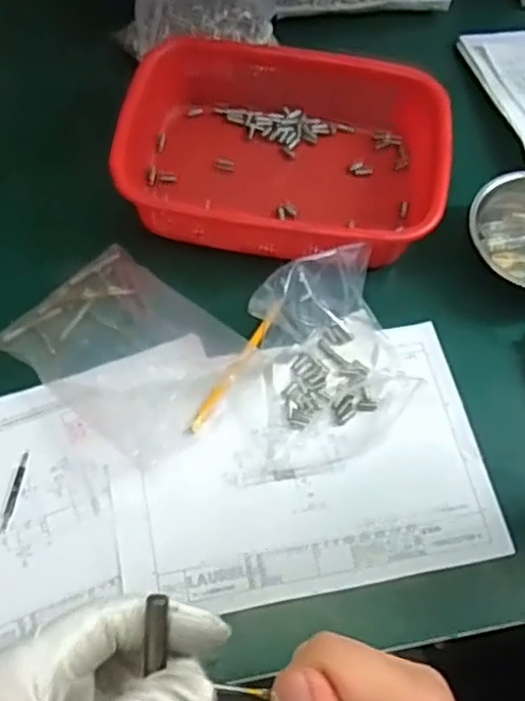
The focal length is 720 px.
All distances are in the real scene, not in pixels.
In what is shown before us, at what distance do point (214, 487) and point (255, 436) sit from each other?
0.053 m

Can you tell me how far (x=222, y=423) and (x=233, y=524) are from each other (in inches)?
3.20

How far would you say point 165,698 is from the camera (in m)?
0.239

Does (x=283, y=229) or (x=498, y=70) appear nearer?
(x=283, y=229)

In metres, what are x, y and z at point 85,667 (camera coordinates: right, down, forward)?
(-0.060, 0.108, 0.242)

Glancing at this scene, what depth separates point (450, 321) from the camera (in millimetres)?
650

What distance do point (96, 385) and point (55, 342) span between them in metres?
0.055

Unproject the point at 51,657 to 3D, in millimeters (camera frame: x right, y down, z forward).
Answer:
(-71, 103, 236)

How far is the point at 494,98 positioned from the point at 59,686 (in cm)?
68.5

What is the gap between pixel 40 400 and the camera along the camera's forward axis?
1.911ft

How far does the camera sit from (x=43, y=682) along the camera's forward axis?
0.233 m

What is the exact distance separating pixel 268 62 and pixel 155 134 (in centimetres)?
13.0

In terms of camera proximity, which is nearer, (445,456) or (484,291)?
(445,456)

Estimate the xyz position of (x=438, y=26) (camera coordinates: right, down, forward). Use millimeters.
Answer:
(188, -346, 794)

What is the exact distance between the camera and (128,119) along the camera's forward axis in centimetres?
64.0

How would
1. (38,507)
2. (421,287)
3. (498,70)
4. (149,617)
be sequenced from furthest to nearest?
(498,70)
(421,287)
(38,507)
(149,617)

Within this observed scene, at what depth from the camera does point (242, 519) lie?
0.550 m

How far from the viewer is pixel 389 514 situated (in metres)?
0.555

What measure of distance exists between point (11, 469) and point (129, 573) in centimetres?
12.7

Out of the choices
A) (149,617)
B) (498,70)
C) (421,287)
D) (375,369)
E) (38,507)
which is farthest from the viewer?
(498,70)

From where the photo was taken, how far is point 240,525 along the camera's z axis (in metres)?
0.548

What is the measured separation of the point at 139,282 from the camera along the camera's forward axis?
0.629 meters

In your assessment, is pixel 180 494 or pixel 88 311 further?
pixel 88 311
